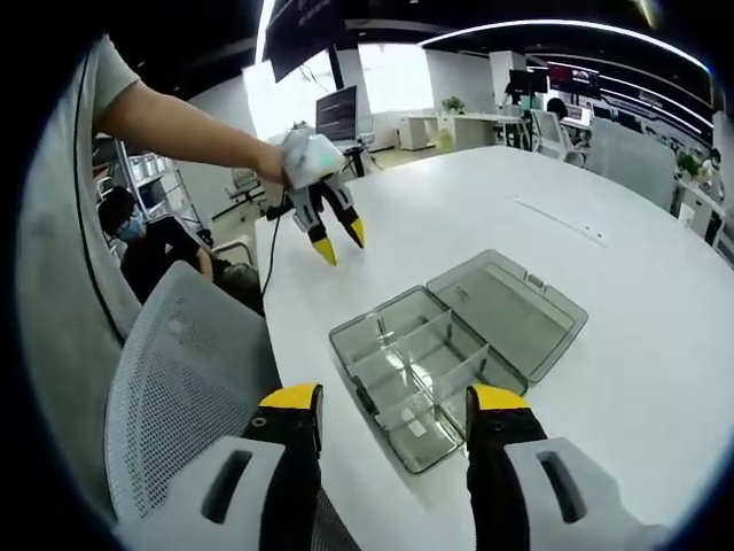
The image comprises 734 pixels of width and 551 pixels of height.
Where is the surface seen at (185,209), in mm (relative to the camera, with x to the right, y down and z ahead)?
(-2672, -927, 2296)

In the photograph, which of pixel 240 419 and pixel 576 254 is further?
pixel 576 254

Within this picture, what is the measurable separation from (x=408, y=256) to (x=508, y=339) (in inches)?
8.72

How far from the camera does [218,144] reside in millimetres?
250

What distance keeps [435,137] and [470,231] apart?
14.884 ft

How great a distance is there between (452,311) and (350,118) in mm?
830

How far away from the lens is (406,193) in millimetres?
612

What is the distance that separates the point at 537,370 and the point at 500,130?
4.438 meters

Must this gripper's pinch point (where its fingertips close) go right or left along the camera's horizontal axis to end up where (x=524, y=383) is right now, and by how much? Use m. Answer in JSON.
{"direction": "right", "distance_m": 0.102}

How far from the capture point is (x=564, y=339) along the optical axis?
185mm

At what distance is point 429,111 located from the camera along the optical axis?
414.8 cm

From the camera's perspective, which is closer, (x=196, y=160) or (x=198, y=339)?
(x=198, y=339)

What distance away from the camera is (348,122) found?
761mm

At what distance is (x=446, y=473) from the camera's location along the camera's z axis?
0.152 meters

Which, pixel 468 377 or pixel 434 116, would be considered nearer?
pixel 468 377

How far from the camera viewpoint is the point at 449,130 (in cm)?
331.6

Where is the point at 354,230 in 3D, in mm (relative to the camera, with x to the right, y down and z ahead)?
(-47, -75, 364)

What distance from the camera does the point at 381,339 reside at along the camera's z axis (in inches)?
10.84

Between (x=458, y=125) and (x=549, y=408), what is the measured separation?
4052 millimetres

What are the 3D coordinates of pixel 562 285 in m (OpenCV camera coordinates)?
(0.255, 0.009, 0.283)

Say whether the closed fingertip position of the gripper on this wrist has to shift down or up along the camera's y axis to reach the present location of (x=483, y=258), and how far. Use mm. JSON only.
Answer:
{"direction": "up", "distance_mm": 82}

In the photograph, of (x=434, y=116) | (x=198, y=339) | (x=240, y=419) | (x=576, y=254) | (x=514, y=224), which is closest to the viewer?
(x=240, y=419)

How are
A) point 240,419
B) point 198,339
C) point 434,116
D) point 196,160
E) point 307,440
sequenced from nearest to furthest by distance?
point 307,440 → point 240,419 → point 198,339 → point 196,160 → point 434,116

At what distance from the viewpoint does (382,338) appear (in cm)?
27.6

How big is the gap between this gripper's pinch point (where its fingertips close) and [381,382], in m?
0.118

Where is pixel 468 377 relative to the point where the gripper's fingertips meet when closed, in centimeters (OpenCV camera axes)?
(6.9, 3.9, 8.4)

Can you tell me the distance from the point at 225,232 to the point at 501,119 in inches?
175.75
